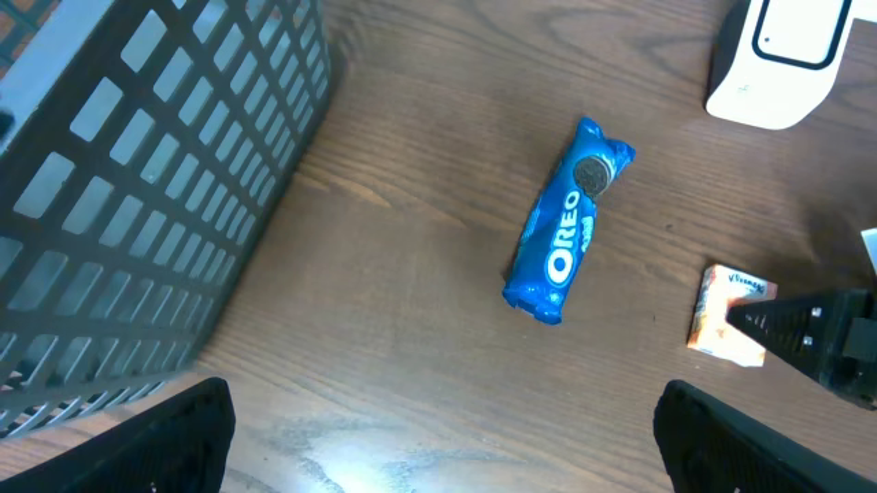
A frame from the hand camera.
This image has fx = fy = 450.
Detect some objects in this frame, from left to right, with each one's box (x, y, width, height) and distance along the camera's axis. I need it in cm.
- gray plastic basket: [0, 0, 330, 438]; 21.8 cm
- blue Oreo cookie package: [503, 118, 133, 207]; 38.4 cm
- white and black device: [706, 0, 171, 130]; 39.2 cm

